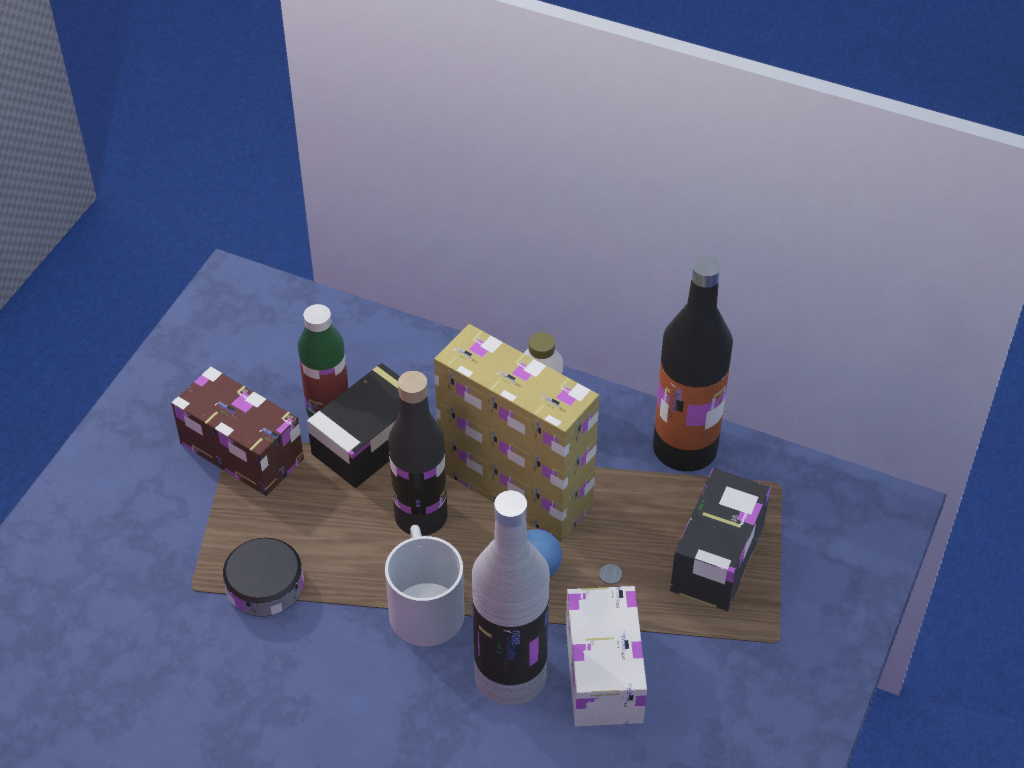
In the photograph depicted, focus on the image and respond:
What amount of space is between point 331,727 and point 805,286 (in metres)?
0.829

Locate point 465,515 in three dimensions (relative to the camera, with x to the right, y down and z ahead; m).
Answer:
(-0.053, 0.149, 2.038)

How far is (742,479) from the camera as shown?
1977 mm

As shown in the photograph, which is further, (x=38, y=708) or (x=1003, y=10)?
(x=1003, y=10)

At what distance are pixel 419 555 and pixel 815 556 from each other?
442 mm

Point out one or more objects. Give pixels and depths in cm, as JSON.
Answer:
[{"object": "box", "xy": [357, 426], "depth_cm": 204.0}]

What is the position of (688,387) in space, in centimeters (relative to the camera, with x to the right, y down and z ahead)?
(19.3, 0.4, 196.8)

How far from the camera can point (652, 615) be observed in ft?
6.401

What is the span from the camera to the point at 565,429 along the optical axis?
73.44 inches

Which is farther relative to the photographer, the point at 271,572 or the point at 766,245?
the point at 766,245

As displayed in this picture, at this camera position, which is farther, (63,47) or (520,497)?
(63,47)

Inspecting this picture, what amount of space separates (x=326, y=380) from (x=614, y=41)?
1.697ft

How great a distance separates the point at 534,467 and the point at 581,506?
0.322 feet

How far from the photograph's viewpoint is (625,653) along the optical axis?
1840 millimetres

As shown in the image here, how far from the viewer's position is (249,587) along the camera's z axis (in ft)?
6.339

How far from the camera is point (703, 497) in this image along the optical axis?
1961 millimetres

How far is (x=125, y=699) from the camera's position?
1885 mm

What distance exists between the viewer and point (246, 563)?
1.952m
